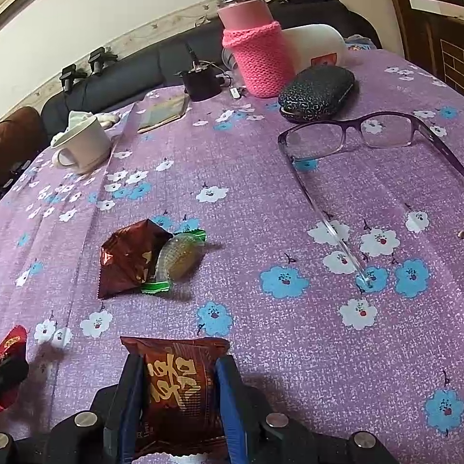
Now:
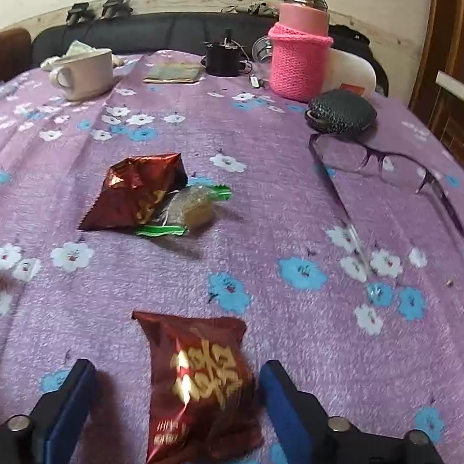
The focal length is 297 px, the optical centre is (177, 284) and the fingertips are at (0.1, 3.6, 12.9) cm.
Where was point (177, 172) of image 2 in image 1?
[155, 233]
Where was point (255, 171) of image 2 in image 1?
[237, 190]
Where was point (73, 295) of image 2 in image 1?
[100, 355]
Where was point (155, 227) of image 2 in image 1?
[152, 284]
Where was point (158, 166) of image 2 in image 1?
[136, 234]
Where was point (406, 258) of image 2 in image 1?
[402, 227]
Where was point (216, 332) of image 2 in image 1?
[188, 348]
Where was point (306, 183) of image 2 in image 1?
[287, 185]
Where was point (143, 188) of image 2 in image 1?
[133, 254]
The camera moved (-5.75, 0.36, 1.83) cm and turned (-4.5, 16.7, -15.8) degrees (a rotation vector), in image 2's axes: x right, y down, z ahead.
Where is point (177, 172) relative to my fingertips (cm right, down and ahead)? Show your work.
Same point in image 1: (155, 233)
Lens distortion: small
With the camera's turn undone = (155, 233) rotated by (4.5, -16.7, 15.8) degrees = (83, 188)
Disparity in x = 83 - 177 = -94 px
Pixels from centre = 83 - 177 = -94 px
Depth = (focal length · move right - pixels from centre · move ahead) / disparity = (297 · (-5.75) - (-94) · 1.83) / (-94) = (-1707.75 - (-172.02)) / (-94) = -1535.73 / (-94) = 16.3 cm
Right of the camera ≈ 0.0 cm
Down from the camera ≈ -6.5 cm
Offset = (right, down, depth) - fingertips = (0.0, -6.5, 16.3) - (0.1, 3.6, 12.9) = (-0.1, -10.1, 3.4) cm
Between the fingers? no
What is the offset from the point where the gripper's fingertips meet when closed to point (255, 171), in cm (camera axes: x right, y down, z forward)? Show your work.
Same point in image 1: (237, 190)
Lens distortion: large, but it has little effect on this depth
With the camera's turn undone = (237, 190) rotated by (4.5, -16.7, 15.8) degrees = (177, 175)
Disparity in x = 177 - 255 = -78 px
Pixels from centre = 177 - 177 = 0 px
Depth = (focal length · move right - pixels from centre · move ahead) / disparity = (297 · (-5.75) - 0 · 1.83) / (-78) = (-1707.75 - 0) / (-78) = -1707.75 / (-78) = 21.9 cm
Right of the camera ≈ 6.3 cm
Down from the camera ≈ -9.1 cm
Offset = (right, down, depth) - fingertips = (6.3, -9.1, 21.9) - (0.1, 3.6, 12.9) = (6.2, -12.7, 9.0) cm
Between the fingers? no
